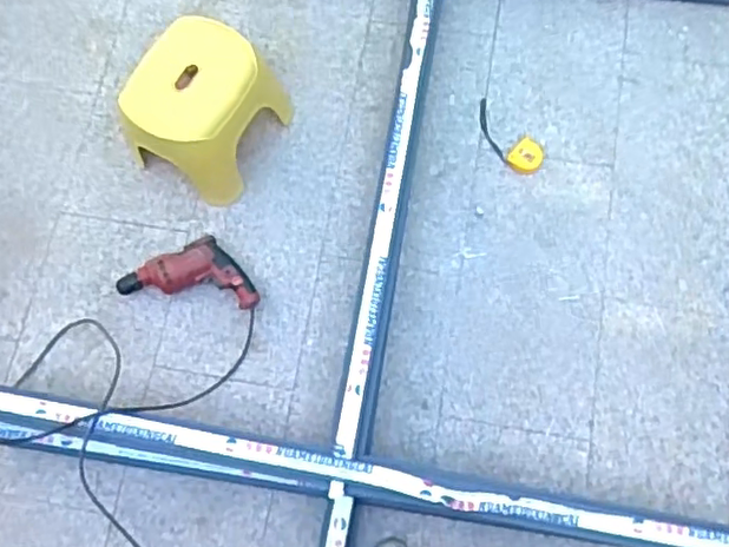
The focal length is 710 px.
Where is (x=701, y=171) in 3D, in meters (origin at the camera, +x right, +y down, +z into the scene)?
(0.743, -0.225, 1.573)

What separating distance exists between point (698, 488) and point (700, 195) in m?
0.62

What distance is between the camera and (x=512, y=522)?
3.922 ft

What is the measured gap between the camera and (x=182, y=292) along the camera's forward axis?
4.908ft

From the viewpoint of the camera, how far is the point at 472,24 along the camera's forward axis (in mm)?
1707

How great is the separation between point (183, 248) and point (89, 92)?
0.49 metres

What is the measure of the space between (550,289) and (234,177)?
2.330ft

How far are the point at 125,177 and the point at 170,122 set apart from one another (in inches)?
9.53

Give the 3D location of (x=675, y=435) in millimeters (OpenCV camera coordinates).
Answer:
(607, 316, 1391)

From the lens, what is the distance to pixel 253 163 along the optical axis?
1599 millimetres

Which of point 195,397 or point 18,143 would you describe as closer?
point 195,397

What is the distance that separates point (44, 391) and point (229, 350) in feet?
1.26

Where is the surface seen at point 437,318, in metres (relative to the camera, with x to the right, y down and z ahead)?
(0.149, 0.093, 1.468)

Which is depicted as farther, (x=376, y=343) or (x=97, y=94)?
(x=97, y=94)

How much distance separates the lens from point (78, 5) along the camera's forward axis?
175.0 centimetres

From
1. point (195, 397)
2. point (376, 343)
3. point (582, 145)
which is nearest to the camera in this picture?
point (376, 343)

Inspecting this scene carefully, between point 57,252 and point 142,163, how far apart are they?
0.874 feet

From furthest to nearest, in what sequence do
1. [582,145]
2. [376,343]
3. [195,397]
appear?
[582,145]
[195,397]
[376,343]

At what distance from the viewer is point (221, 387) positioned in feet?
4.72

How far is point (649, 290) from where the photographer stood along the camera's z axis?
4.859 feet

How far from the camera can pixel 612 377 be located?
1428 mm

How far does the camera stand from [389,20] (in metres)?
1.72

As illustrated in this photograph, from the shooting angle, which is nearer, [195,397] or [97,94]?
[195,397]
